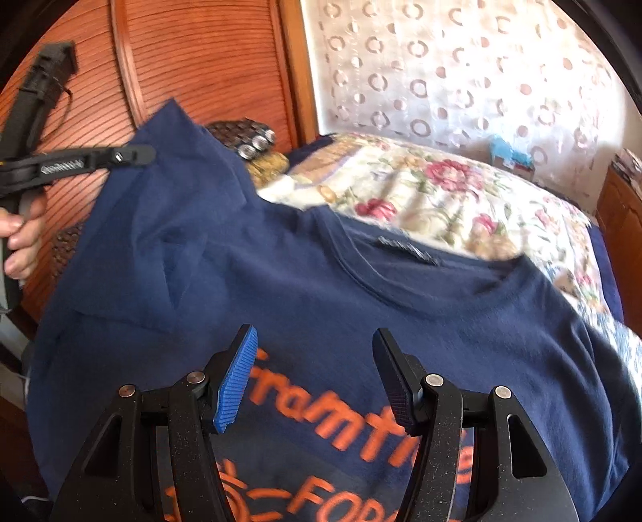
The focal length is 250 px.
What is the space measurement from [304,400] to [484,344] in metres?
0.119

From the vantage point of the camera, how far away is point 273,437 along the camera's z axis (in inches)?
4.32

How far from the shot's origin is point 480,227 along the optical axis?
23.61 inches

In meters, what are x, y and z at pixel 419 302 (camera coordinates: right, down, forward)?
(0.073, 0.025, 0.159)

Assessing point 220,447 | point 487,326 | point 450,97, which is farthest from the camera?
point 450,97

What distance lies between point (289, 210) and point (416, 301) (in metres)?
0.149

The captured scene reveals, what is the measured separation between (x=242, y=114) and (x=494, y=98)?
155.0 cm

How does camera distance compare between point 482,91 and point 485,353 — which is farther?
point 482,91

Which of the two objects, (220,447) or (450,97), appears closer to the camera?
(220,447)

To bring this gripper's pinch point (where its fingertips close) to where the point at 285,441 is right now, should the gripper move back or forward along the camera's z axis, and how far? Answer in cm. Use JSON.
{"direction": "back", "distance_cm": 2.1}

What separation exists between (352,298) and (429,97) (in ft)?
5.908

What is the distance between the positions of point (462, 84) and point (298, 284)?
1.796 meters

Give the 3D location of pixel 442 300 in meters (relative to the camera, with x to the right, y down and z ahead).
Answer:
(0.090, 0.024, 0.157)

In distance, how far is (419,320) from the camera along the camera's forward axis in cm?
15.1

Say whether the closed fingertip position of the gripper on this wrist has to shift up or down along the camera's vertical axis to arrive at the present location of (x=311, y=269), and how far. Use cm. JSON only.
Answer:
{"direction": "up", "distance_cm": 3.4}

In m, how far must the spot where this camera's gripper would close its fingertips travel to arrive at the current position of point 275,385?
0.042

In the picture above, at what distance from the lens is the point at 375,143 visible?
41.23 inches

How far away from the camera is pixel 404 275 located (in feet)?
0.587

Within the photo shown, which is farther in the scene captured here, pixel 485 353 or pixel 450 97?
pixel 450 97

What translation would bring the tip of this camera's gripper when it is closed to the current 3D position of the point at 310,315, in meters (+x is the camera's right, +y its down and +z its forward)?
(-0.004, -0.003, 0.035)

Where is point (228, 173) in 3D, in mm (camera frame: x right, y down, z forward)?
(-78, -83, 201)

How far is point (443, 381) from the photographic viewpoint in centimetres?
6.8

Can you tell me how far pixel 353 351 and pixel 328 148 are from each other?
1.019m

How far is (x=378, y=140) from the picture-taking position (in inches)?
42.32

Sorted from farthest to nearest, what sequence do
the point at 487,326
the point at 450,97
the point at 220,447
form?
the point at 450,97
the point at 487,326
the point at 220,447

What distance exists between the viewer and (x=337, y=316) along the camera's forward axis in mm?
162

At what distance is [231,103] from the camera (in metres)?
0.739
